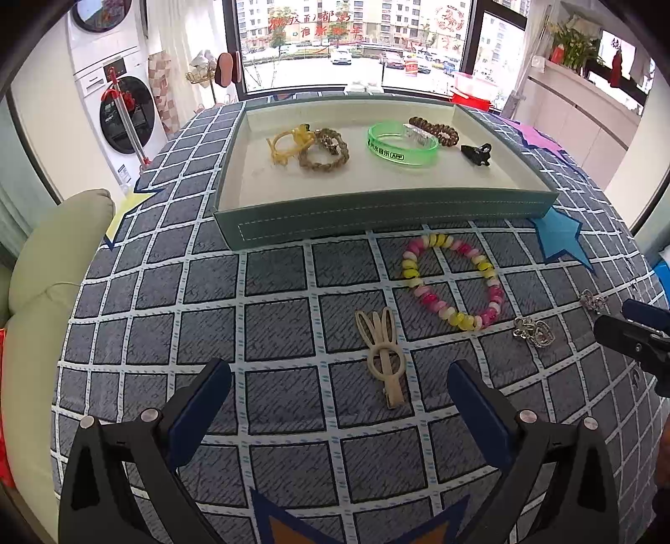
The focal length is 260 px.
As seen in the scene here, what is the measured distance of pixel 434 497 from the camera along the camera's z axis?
86 millimetres

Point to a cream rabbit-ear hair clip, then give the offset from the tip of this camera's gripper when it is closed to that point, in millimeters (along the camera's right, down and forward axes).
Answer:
(383, 353), offset (23, -1, -6)

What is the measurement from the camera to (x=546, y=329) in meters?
0.128

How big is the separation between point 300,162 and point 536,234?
0.223m

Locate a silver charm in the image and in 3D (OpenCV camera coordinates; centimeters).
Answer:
[534, 333], at (12.4, 3.0, 12.7)

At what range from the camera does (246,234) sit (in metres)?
0.151

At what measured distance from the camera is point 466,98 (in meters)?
1.270

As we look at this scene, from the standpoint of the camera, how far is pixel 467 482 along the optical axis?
0.289 feet

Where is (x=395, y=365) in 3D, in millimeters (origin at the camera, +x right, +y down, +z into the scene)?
(29, 40, 123)

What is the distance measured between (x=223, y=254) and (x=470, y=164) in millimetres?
251

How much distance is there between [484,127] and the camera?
238 millimetres

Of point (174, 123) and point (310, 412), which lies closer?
point (310, 412)

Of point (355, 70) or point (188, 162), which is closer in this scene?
point (188, 162)

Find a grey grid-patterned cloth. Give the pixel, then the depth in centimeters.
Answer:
[284, 293], 14.6 centimeters

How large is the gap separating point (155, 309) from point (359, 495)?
0.159 meters

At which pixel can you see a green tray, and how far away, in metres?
(390, 217), 0.163 metres

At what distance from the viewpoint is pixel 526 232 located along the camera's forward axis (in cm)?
17.9

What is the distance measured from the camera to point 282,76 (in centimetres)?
143.0

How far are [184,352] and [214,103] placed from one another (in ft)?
6.196

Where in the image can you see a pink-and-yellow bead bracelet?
(452, 285)

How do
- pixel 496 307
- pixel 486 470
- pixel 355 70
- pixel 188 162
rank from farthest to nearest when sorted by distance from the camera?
1. pixel 355 70
2. pixel 188 162
3. pixel 496 307
4. pixel 486 470

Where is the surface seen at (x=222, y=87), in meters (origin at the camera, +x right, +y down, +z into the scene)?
(-0.703, -1.221, 1.116)
